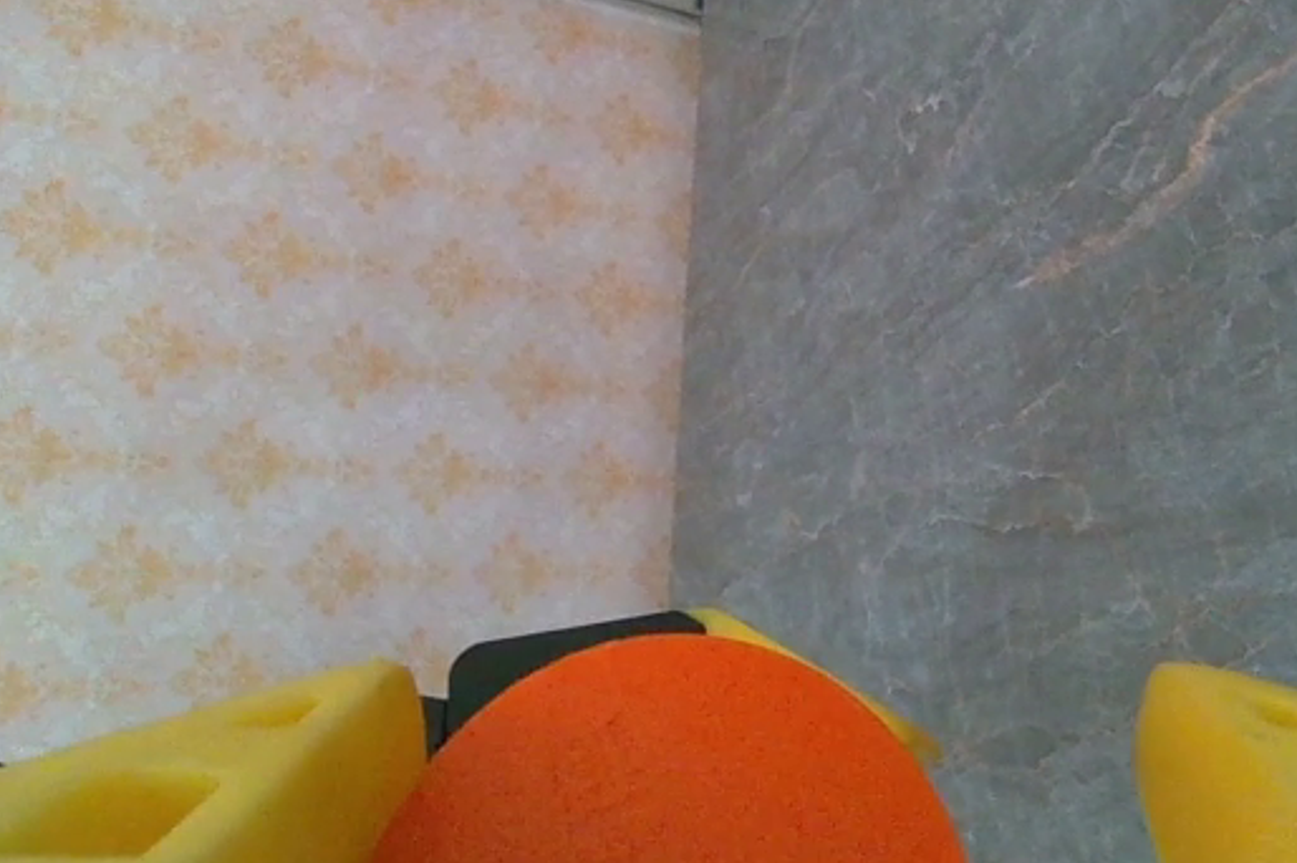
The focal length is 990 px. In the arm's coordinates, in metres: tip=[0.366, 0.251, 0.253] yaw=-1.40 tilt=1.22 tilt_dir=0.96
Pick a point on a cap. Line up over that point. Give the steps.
Cap: pixel (680, 816)
Spot straight below the gripper: (781, 711)
Offset right in the picture ≈ 0.005 m, ignoring height (the point only appears left of the landing spot because of the viewpoint)
Offset up in the picture ≈ -0.008 m
Picture right, in the arm's axes = (cos(yaw), sin(yaw)) = (cos(-1.40), sin(-1.40)) = (0.170, -0.985)
Picture up, in the arm's axes = (-sin(yaw), cos(yaw)) = (0.985, 0.170)
Move = offset right * picture right + offset up * picture up = 0.005 * (0.170, -0.985) + (-0.008) * (0.985, 0.170) = (-0.007, -0.006) m
Target = tip + move = (0.366, 0.251) + (-0.007, -0.006) = (0.359, 0.245) m
Distance to move = sqrt((-0.007)^2 + (-0.006)^2) = 0.009 m
Lined up to begin with (within 0.02 m)? 0.009 < 0.02, so yes
